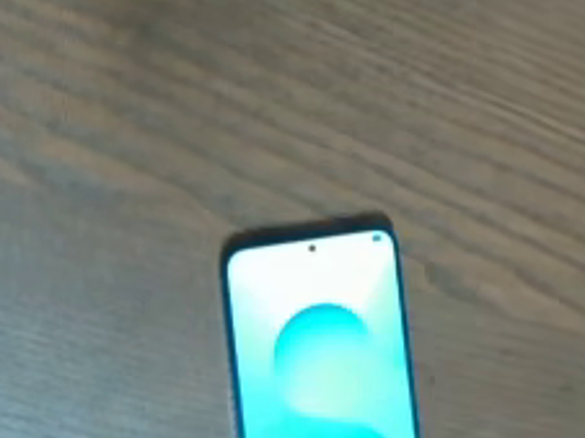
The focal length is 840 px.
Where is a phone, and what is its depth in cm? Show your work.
Location: (306, 276)
Opposite edges: (236, 404), (414, 385)
Size in pixels = √((414 - 236)² + (404 - 385)²) = 179 px
Actual size ≈ 7.4 cm
Distance = focal length × actual size / size in pixels = 840 × 7.4 / 179 = 34.7 cm
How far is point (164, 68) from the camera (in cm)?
33.8
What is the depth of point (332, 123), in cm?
35.9
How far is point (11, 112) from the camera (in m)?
0.32
